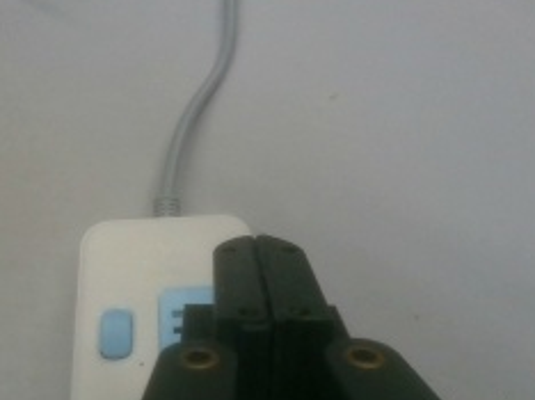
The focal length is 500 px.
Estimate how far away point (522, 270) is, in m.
0.23
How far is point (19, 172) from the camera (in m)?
0.25
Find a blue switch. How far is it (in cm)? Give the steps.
Position in the image: (117, 316)
Edge pixels: (116, 309), (116, 360)
Size in pixels = 360 - 309 = 51 px
Real size ≈ 1.8 cm
Distance = focal length · real size / size in pixels = 500 · 1.8 / 51 = 17.6 cm
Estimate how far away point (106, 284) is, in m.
0.19
